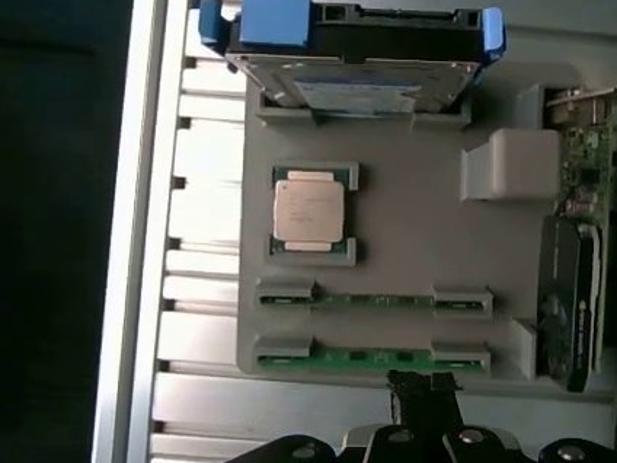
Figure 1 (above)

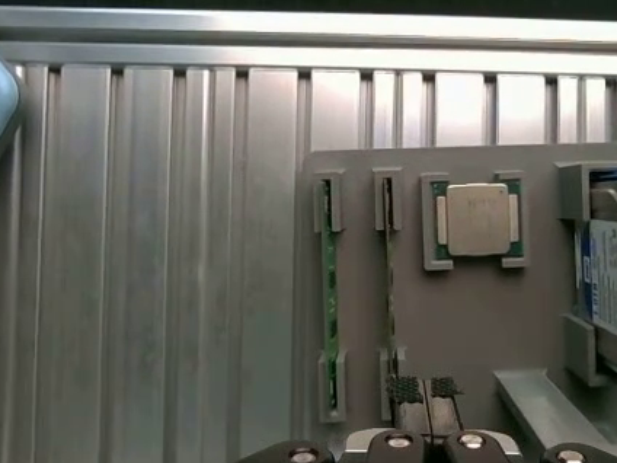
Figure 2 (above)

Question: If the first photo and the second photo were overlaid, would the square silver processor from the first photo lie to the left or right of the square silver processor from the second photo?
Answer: left

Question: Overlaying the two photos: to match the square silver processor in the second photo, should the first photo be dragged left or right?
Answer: right

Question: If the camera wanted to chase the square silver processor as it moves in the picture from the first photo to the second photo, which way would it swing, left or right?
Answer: right

